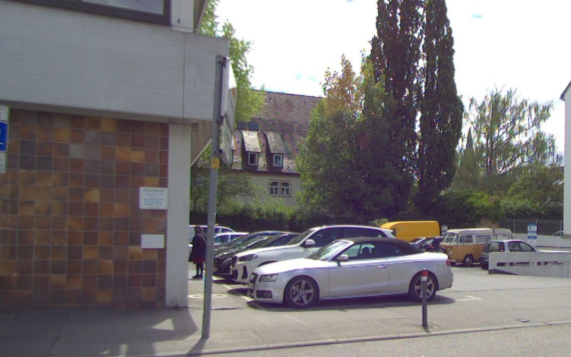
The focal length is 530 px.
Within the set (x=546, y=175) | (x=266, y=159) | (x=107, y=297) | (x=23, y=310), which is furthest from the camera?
(x=266, y=159)

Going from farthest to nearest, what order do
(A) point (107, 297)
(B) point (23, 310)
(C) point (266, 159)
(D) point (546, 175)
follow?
1. (C) point (266, 159)
2. (D) point (546, 175)
3. (A) point (107, 297)
4. (B) point (23, 310)

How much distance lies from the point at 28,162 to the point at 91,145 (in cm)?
102

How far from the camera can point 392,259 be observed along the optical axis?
10900 mm

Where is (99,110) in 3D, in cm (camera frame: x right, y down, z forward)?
(-330, -116, 1025)

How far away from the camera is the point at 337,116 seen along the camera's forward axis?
4330cm

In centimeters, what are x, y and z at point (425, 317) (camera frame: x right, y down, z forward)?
(235, 224, 851)

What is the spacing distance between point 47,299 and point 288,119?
60524mm

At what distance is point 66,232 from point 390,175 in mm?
36683

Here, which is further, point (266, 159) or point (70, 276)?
point (266, 159)

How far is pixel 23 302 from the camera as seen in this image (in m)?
9.72

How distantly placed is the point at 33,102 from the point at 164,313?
4179 mm

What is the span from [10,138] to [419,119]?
45.0 meters

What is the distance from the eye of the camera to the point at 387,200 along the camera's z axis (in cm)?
4514

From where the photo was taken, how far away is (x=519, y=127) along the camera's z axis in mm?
64174

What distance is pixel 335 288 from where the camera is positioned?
10.5m

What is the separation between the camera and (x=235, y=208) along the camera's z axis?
41.5m

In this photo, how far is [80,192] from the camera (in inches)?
397

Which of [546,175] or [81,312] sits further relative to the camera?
[546,175]

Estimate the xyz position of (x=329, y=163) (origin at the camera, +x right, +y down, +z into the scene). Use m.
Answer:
(3.76, -1.21, 43.60)

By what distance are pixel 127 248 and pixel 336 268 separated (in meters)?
3.96

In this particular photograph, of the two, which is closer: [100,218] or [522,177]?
[100,218]

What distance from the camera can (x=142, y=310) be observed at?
965 cm
